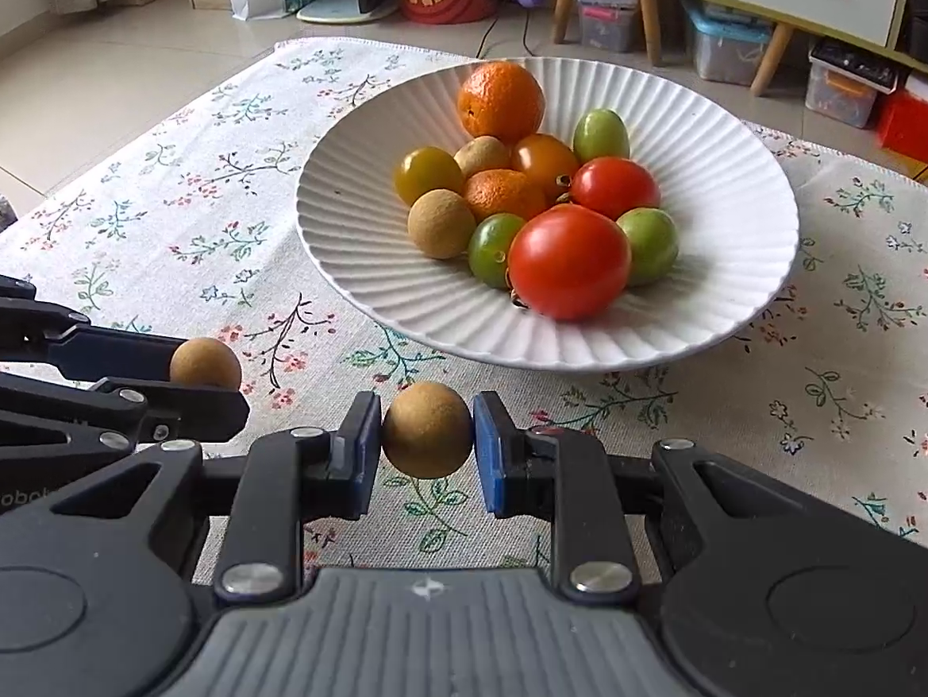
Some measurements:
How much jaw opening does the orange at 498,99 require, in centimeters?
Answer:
4.1 cm
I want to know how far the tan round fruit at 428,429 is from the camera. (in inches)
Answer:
4.8 in
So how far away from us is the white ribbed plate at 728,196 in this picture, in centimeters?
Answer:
23.1 cm
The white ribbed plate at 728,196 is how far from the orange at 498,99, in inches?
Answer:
4.4 in
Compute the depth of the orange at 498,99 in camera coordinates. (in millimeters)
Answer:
259 mm
